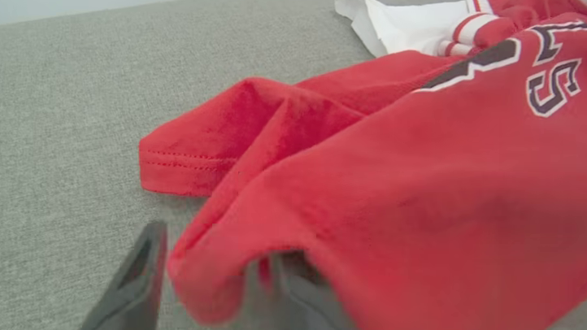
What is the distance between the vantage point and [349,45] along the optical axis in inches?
12.25

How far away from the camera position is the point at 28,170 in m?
0.181

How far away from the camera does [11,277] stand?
140mm

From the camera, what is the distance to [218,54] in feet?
0.936

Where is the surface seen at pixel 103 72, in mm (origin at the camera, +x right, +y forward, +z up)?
(-126, 253, 63)

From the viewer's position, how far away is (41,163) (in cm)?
18.5

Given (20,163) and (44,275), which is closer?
(44,275)

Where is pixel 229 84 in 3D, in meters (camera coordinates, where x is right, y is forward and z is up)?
(-0.041, 0.256, 0.051)

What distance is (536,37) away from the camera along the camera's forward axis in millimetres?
242

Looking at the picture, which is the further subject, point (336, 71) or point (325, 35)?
point (325, 35)

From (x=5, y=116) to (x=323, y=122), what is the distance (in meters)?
0.185

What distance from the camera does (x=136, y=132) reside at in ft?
0.694

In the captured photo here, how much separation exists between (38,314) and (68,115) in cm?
12.5

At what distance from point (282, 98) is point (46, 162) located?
12.5 centimetres

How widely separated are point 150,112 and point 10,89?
0.099 metres

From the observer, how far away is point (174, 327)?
0.461 ft

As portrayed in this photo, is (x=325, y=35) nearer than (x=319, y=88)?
No

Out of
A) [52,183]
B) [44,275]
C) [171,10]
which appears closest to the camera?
[44,275]

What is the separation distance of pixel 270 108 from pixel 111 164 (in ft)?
0.283

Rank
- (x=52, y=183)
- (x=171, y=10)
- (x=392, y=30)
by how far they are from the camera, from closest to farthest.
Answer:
1. (x=52, y=183)
2. (x=392, y=30)
3. (x=171, y=10)

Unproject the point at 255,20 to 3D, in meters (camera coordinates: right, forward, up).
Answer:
(-0.032, 0.334, 0.115)

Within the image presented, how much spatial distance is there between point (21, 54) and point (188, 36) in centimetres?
12.4

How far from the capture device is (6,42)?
0.278 meters
